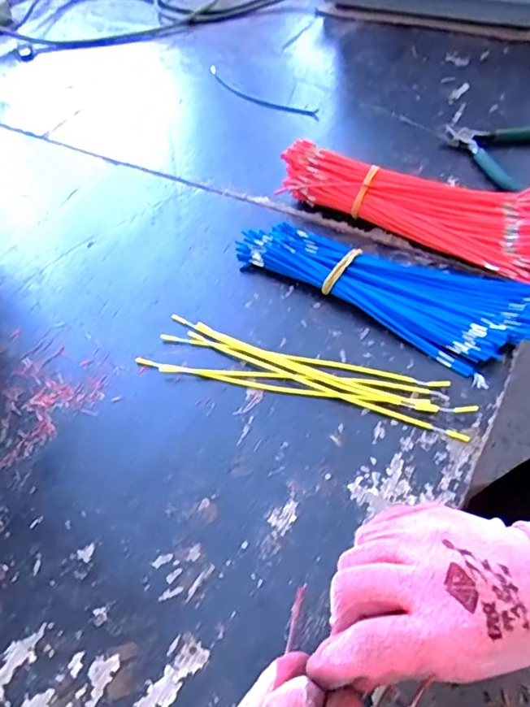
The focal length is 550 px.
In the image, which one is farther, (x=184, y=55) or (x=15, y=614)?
(x=184, y=55)

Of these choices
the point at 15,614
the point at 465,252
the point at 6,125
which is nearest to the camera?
the point at 15,614

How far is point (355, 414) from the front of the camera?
39.5cm

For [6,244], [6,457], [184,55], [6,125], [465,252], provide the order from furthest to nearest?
[184,55], [6,125], [6,244], [465,252], [6,457]

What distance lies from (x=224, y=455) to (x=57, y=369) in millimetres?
167

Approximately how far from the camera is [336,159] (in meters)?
0.523

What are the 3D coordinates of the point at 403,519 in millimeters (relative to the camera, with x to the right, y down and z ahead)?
(67, 81, 268)

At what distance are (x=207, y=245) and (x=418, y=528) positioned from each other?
351 mm

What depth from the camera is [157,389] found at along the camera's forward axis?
1.409ft

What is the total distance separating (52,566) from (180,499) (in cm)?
8.9

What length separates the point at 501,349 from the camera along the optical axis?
1.334ft

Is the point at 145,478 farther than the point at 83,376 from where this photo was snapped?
No

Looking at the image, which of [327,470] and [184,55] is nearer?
[327,470]

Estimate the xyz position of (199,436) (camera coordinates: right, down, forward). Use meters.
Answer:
(-0.048, 0.061, 0.400)

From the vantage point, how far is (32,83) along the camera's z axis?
0.754 meters

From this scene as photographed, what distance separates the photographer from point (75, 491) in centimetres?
38.3

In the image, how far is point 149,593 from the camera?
0.333 meters

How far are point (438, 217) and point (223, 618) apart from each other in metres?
0.365

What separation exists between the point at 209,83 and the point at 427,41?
0.299 metres

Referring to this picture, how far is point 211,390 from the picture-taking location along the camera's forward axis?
0.425m

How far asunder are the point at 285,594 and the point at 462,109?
0.563 metres

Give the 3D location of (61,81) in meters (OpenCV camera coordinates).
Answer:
(-0.277, -0.370, 0.748)

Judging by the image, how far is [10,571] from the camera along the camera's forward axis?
0.352 meters
